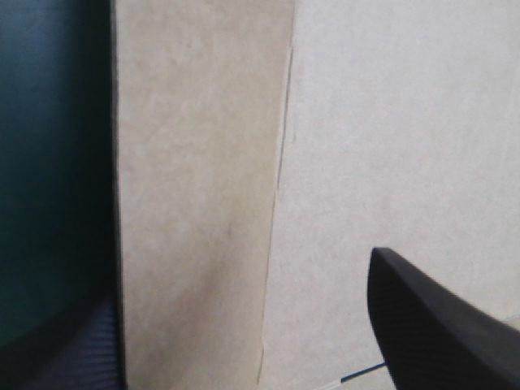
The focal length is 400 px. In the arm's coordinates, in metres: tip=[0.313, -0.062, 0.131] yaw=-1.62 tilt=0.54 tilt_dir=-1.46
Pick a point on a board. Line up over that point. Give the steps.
Board: at (390, 122)
Going straight down, the gripper lands at: (193, 222)
Offset right in the picture ≈ 0.112 m
Offset up in the picture ≈ 0.030 m
Picture right, in the arm's axes = (cos(yaw), sin(yaw)) = (cos(-1.62), sin(-1.62)) = (-0.049, -0.999)
Picture up, in the arm's axes = (-sin(yaw), cos(yaw)) = (0.999, -0.049)
Move = offset right × picture right + offset up × picture up = 0.112 × (-0.049, -0.999) + 0.030 × (0.999, -0.049) = (0.024, -0.113) m
Target = tip + move = (0.313, -0.062) + (0.024, -0.113) = (0.337, -0.175) m
Distance to move = √(0.024² + (-0.113)²) = 0.116 m
Already lined up (within 0.02 m)? 0.116 ≥ 0.02, so no
